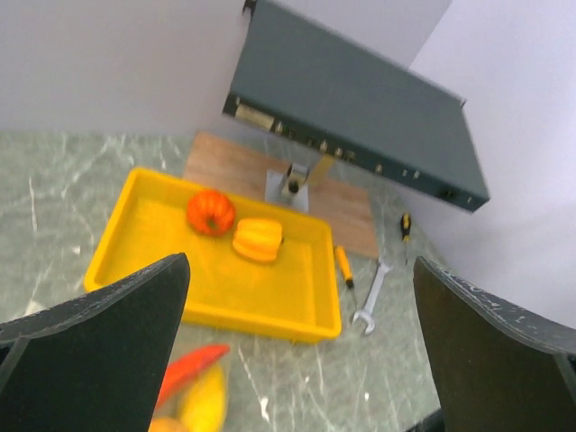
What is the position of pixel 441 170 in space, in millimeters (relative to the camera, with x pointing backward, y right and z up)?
(-598, 242, 72)

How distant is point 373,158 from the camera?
1.851 ft

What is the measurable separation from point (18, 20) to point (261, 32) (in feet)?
1.144

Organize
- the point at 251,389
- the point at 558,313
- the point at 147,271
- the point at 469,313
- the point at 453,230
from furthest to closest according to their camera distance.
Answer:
1. the point at 453,230
2. the point at 558,313
3. the point at 251,389
4. the point at 147,271
5. the point at 469,313

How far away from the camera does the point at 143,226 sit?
0.670 metres

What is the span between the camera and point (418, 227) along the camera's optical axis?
1.006 m

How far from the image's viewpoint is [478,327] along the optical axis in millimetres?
87

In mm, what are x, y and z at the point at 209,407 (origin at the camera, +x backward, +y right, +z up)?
(-433, -86, -211)

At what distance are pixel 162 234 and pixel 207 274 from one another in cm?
10.5

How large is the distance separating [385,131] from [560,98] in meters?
0.417

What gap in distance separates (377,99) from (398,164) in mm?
138

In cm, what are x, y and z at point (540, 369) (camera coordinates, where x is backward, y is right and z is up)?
(-6.2, 4.3, -2.6)

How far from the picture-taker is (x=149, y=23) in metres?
0.662

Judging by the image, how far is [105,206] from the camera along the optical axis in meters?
0.672

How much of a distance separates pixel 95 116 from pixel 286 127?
0.424m

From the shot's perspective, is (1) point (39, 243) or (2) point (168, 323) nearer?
(2) point (168, 323)

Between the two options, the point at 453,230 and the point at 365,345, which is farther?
the point at 453,230

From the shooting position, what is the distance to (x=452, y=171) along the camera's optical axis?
0.609m

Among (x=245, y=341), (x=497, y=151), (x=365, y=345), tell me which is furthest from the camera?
(x=497, y=151)

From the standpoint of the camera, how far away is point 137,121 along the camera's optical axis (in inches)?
31.37

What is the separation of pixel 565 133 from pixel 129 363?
87.2 cm

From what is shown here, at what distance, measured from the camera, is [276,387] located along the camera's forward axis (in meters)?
0.572

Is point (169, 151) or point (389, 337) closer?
point (389, 337)
